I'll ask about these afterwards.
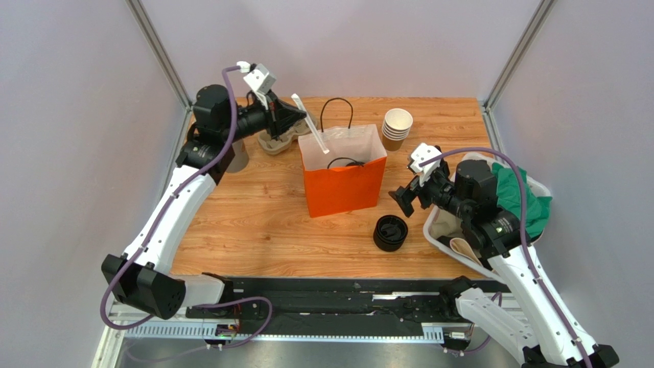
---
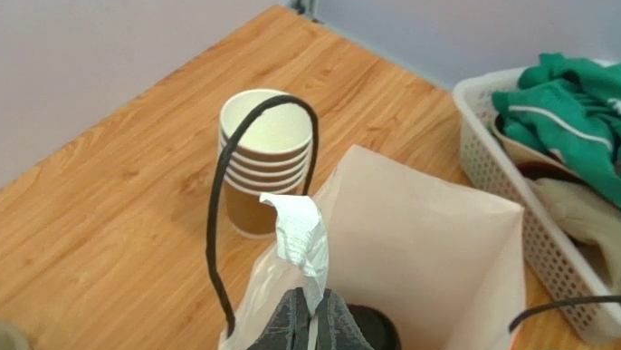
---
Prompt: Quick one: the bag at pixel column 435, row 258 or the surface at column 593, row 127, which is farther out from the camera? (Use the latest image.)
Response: the surface at column 593, row 127

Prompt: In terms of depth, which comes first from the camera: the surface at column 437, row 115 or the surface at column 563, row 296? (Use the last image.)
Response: the surface at column 563, row 296

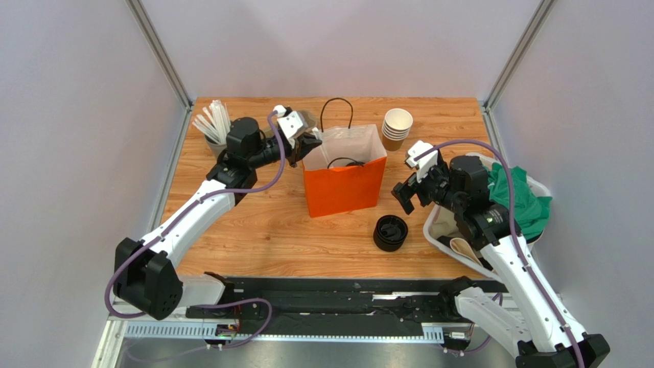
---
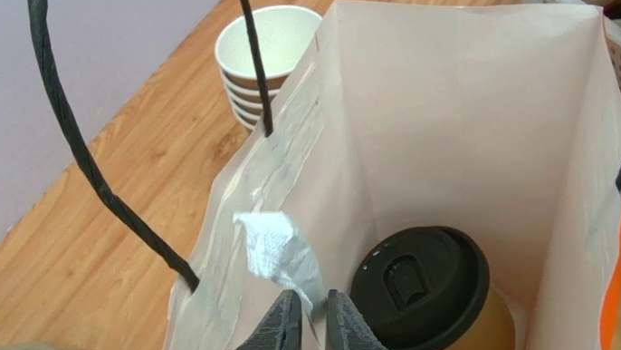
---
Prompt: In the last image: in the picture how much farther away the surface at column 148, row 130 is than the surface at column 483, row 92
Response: 36.5 centimetres

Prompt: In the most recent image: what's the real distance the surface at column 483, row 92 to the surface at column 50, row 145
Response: 47.3 centimetres

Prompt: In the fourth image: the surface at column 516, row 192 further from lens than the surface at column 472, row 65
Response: yep

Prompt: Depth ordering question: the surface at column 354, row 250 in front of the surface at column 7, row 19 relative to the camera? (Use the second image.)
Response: yep

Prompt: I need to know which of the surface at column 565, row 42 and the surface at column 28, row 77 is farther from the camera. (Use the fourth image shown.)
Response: the surface at column 28, row 77

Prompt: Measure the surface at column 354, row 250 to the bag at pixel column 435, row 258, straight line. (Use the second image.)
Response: 6.1 centimetres

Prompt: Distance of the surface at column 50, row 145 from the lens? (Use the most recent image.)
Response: 60.1 centimetres

